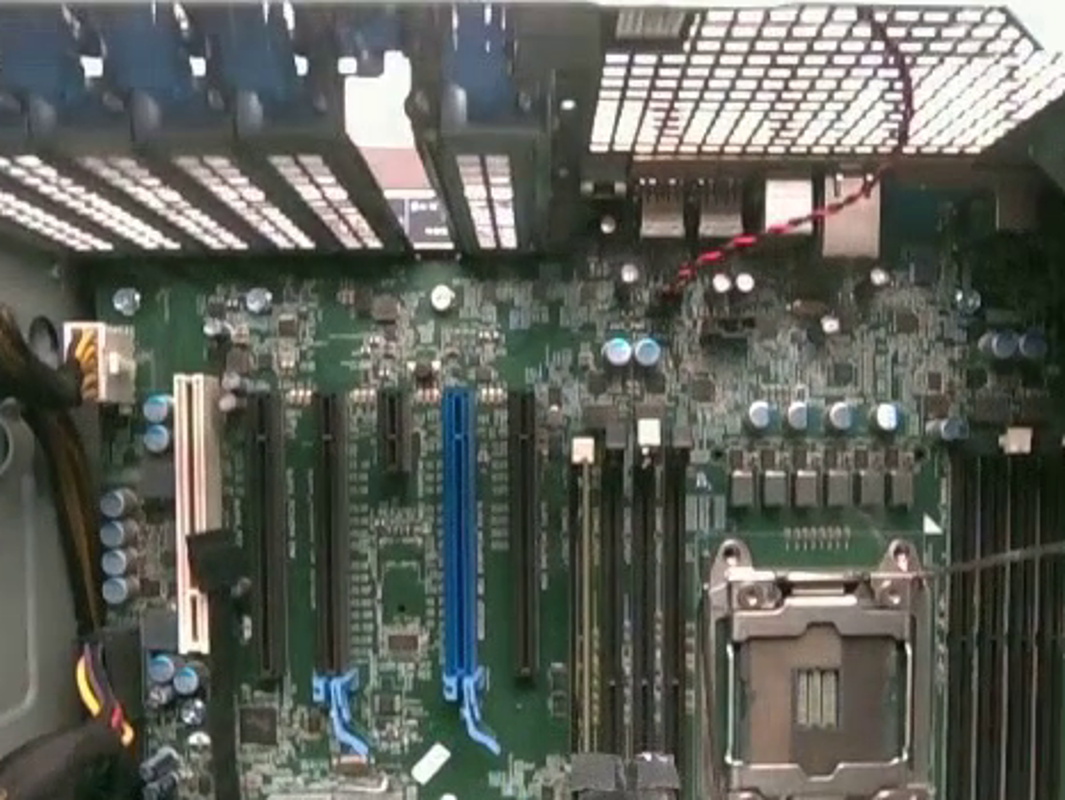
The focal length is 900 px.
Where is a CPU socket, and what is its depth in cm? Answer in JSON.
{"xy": [814, 654], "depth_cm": 29.3}
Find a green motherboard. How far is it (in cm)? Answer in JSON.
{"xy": [531, 490], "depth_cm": 28.5}
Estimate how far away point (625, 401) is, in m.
0.291
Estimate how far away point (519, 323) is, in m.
0.290
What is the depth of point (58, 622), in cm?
27.5
